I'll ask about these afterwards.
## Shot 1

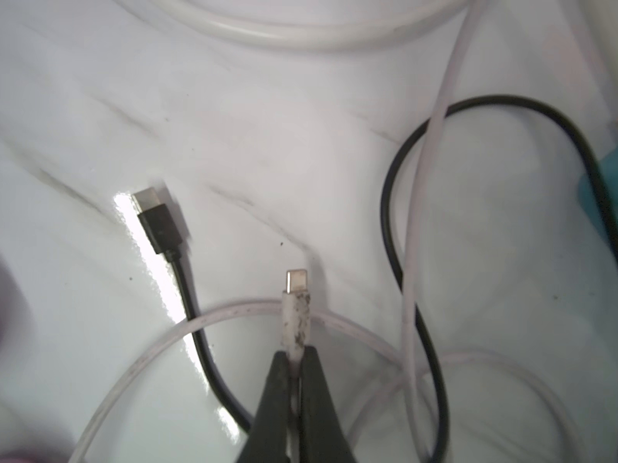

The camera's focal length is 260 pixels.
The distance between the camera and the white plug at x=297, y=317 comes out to 0.097 m.
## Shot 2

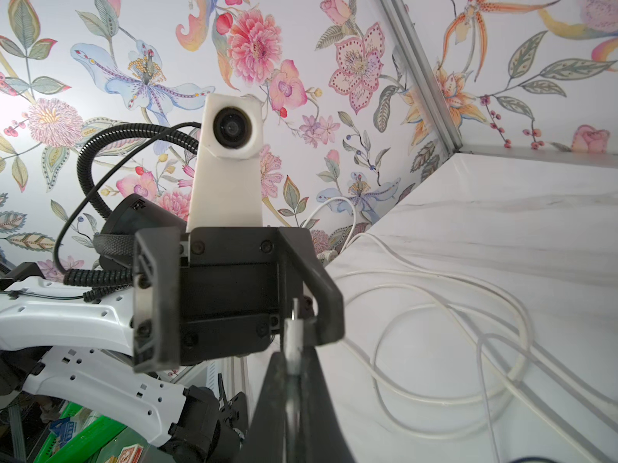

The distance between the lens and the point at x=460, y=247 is 0.488 m.
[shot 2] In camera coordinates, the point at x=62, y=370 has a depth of 0.280 m.
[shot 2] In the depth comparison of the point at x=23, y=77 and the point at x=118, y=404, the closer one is the point at x=118, y=404.
